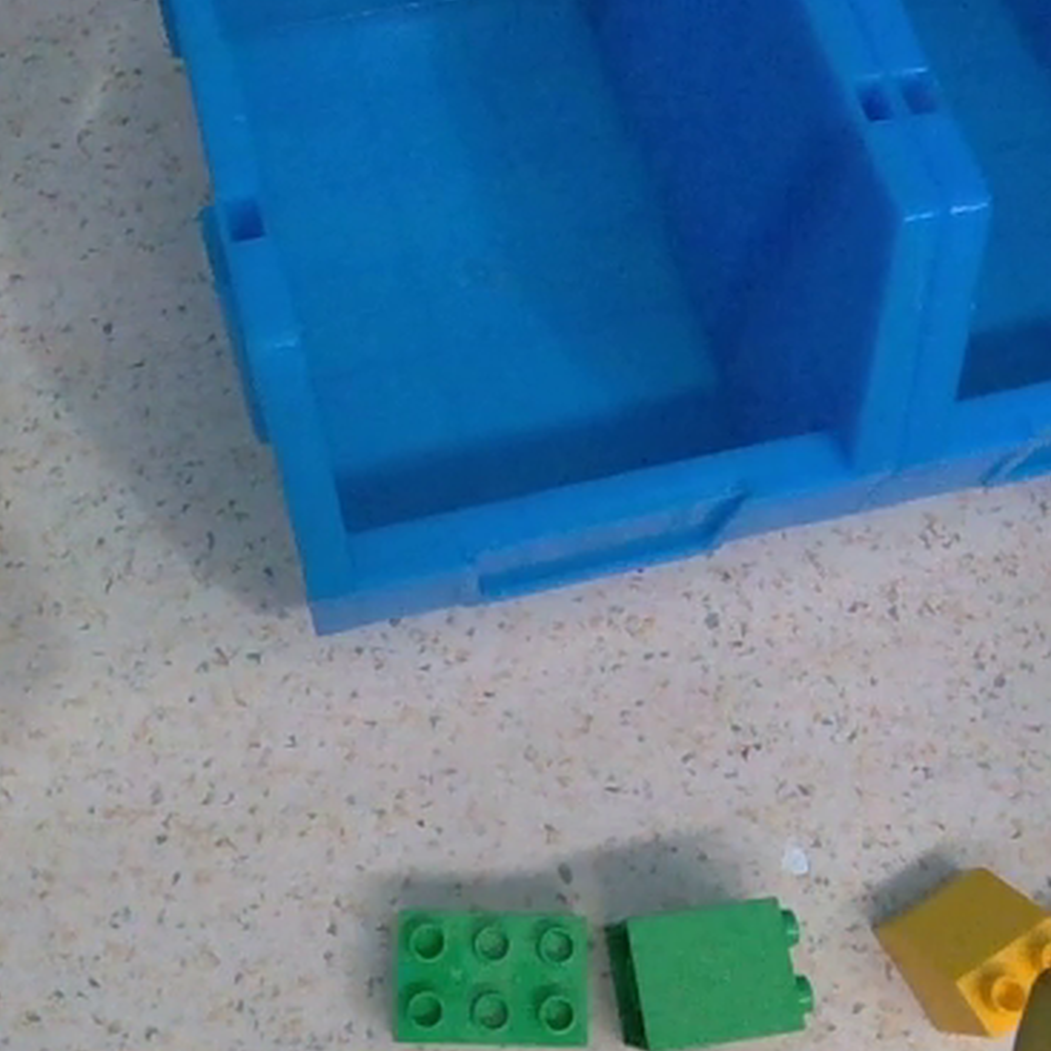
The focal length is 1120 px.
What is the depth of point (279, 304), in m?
0.227
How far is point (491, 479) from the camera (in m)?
0.334
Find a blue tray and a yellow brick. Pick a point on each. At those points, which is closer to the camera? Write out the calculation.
Blue tray: at (625, 259), depth ≈ 35.8 cm
Yellow brick: at (975, 946), depth ≈ 27.7 cm
Compare the depths: 27.7 < 35.8
Closer: yellow brick
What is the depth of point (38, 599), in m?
0.321
